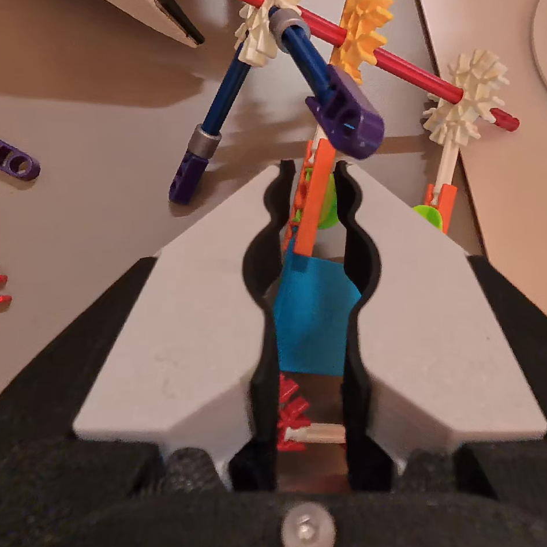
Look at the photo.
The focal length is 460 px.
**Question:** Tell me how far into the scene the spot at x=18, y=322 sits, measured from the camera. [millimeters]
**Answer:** 180

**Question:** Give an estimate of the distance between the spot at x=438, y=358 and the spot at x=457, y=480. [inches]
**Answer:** 0.7

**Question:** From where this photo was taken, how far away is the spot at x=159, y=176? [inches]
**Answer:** 7.2

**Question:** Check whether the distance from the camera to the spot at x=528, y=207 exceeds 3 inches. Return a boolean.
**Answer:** True

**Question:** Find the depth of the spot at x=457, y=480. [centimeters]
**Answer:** 6.5

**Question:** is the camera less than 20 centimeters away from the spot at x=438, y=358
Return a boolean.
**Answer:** True

